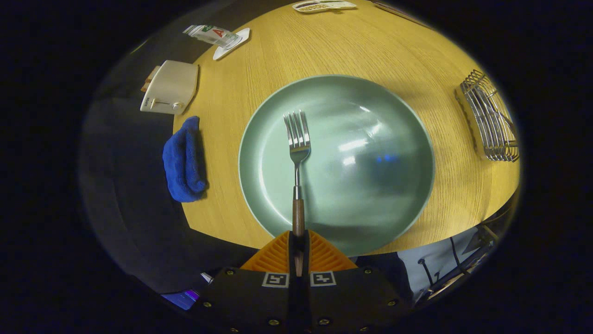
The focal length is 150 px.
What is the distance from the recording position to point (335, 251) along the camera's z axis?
0.095 meters

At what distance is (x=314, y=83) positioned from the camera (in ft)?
0.432

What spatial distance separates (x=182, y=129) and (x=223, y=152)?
0.129 metres

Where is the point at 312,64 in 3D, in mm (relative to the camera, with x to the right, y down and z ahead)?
(17, -169, 155)

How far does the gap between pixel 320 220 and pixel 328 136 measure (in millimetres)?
101

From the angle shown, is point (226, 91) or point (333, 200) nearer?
point (333, 200)

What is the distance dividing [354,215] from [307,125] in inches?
4.58

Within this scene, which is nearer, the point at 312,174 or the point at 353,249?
the point at 353,249

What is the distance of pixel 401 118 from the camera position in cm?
10.4

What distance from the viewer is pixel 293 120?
15.8 centimetres

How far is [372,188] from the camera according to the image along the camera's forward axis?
13.1cm

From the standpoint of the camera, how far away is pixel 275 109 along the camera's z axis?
0.158 metres

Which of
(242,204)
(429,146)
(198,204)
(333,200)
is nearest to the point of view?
(429,146)

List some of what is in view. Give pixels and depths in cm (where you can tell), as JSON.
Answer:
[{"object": "folded cloth", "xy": [184, 160], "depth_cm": 22.5}, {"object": "table", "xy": [352, 51]}, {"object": "wire cutlery holder", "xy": [491, 118]}, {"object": "fork", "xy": [297, 153], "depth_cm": 15.5}, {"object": "plate", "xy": [394, 185], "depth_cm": 11.9}, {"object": "toaster", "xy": [170, 87]}]

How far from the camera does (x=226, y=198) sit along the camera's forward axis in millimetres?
230

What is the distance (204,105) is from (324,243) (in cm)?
36.6

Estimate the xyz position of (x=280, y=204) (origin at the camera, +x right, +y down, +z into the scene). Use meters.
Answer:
(-0.024, 0.043, 0.175)

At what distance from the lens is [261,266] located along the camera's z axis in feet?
0.258
